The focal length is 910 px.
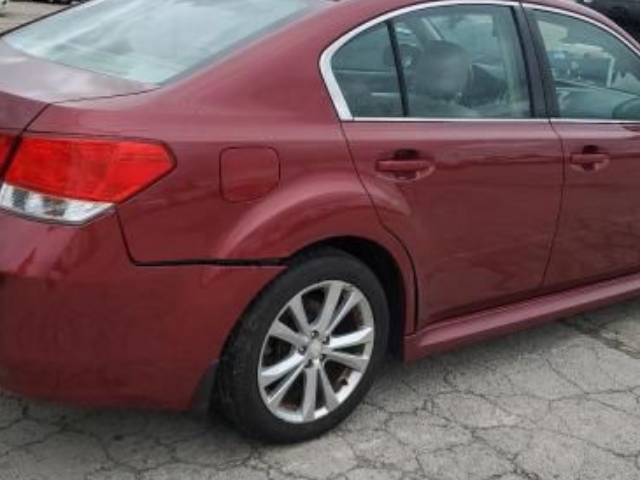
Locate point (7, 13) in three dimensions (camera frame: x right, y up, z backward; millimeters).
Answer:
(-7613, 5543, -22287)

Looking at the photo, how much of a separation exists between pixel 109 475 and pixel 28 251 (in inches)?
32.8

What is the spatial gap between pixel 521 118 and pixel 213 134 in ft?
4.64

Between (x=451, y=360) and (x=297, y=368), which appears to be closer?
(x=297, y=368)

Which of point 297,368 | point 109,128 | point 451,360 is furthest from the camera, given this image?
point 451,360

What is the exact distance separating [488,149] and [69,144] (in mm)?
1544

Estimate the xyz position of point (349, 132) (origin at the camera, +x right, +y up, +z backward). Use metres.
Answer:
(0.10, 0.35, -2.95)

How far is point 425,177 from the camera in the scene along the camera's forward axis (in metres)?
3.14

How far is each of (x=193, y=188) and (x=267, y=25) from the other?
74 cm

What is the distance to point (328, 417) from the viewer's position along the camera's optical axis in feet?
10.4

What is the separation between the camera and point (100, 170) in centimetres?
249

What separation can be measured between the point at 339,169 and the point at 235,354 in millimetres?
665

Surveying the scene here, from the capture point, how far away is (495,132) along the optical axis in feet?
11.1

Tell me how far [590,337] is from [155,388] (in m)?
2.35

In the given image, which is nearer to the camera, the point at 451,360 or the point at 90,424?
the point at 90,424

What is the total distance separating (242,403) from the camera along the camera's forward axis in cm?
289

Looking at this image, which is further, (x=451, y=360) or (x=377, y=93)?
(x=451, y=360)

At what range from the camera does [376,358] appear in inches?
127

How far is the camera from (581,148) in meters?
3.66

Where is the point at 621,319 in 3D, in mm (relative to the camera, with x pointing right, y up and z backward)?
(1500, -396, -4539)

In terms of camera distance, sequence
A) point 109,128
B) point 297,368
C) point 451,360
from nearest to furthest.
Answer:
point 109,128 → point 297,368 → point 451,360

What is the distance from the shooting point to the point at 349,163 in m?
2.92

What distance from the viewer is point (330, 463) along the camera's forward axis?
305 cm
